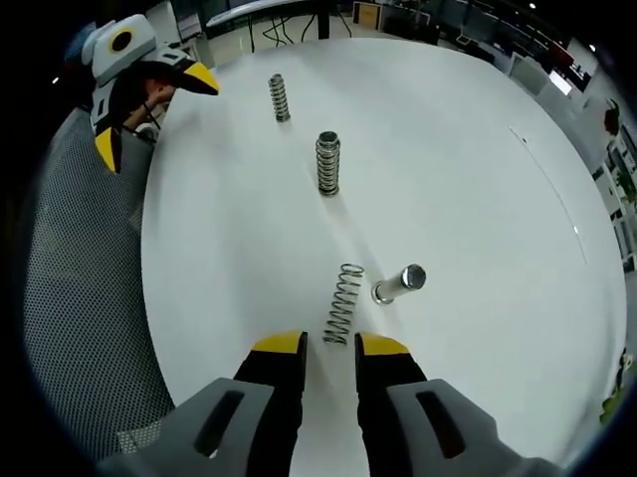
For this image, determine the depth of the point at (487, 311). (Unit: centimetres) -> 13.1
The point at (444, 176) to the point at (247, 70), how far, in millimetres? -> 399
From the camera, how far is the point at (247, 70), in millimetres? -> 286
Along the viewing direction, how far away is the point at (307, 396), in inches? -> 4.5
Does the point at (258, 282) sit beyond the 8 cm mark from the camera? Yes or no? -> yes
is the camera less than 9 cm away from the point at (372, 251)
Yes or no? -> no
